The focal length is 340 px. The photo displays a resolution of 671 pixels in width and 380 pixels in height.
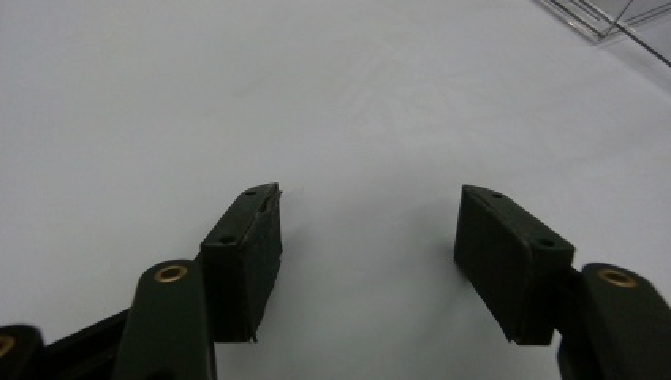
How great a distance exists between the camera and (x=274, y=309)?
0.103 meters

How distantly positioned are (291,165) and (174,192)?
0.141 feet

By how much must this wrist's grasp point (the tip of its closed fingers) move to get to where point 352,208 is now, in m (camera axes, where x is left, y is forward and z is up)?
(0.004, 0.005, 0.001)

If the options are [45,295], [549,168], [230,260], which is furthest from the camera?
[549,168]

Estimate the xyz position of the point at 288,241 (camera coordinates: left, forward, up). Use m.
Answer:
(0.015, 0.113, -0.017)

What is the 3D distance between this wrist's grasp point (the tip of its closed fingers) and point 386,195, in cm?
1.3

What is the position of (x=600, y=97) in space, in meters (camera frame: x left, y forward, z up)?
(-0.111, 0.143, 0.039)

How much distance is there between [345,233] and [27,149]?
12.9 centimetres

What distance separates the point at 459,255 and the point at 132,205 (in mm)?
111

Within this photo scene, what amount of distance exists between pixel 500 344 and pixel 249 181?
9.3cm

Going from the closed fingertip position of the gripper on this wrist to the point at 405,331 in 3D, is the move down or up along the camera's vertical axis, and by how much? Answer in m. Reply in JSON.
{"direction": "down", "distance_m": 0.033}

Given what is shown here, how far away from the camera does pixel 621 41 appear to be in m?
0.160

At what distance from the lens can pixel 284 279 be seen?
0.351 ft

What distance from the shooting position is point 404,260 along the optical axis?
109mm

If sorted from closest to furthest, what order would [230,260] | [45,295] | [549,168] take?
[230,260] → [45,295] → [549,168]

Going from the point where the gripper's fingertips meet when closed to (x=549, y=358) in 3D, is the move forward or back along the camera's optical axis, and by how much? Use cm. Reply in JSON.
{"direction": "back", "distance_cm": 3.1}

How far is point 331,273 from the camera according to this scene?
108 mm

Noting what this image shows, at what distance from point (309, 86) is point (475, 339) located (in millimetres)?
113

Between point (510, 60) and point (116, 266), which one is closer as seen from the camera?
point (116, 266)

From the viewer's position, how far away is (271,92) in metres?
0.147

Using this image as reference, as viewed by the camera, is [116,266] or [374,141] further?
[374,141]

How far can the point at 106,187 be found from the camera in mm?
124

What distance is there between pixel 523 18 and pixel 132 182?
19.3 cm

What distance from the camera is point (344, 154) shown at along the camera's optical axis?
0.130 metres

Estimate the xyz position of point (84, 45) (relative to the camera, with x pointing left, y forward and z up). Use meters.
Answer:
(0.122, 0.165, 0.070)

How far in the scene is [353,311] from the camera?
0.334 feet

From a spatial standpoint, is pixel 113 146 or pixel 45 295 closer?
pixel 45 295
